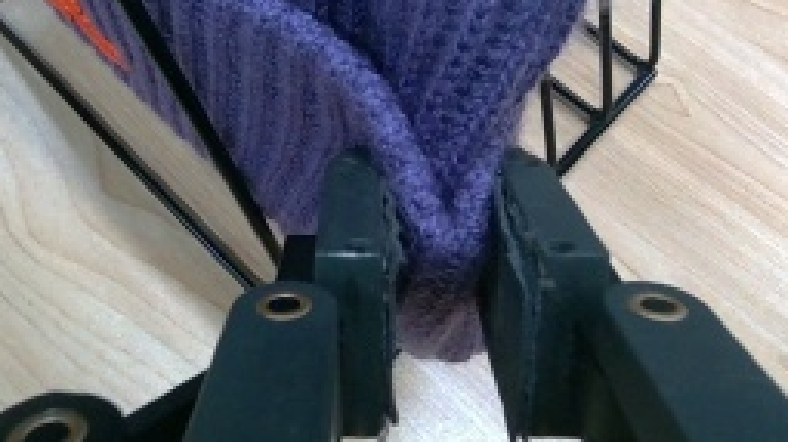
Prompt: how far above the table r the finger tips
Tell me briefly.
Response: The tips are 9.5 centimetres up.

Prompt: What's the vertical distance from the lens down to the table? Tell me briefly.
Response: It's 19.7 centimetres up.

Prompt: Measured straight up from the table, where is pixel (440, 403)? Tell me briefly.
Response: Its height is 0.0 centimetres.

